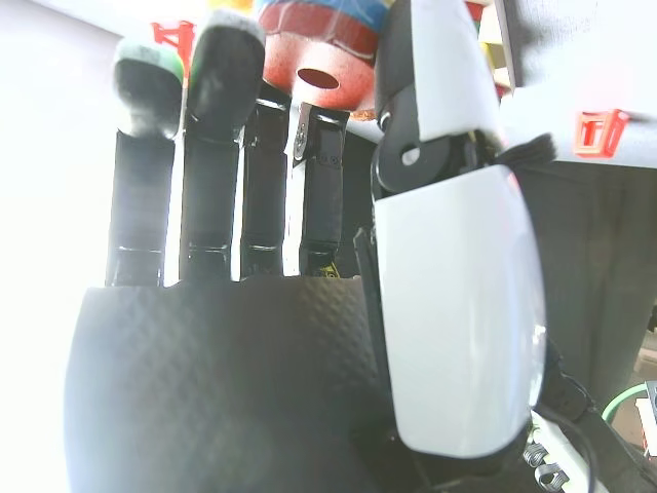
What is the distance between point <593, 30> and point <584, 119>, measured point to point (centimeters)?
About 15.2 centimeters apart.
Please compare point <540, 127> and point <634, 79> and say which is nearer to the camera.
Closer: point <634, 79>
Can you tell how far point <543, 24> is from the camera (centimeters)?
The depth is 17.2 centimeters.
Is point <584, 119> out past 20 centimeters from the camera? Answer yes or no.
yes
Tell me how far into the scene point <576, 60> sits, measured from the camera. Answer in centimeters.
20.3 centimeters, roughly.
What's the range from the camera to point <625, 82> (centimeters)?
Looks like 21.5 centimeters.
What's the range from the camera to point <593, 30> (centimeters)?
Maybe 16.7 centimeters.
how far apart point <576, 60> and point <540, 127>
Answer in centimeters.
Looks like 19.8 centimeters.
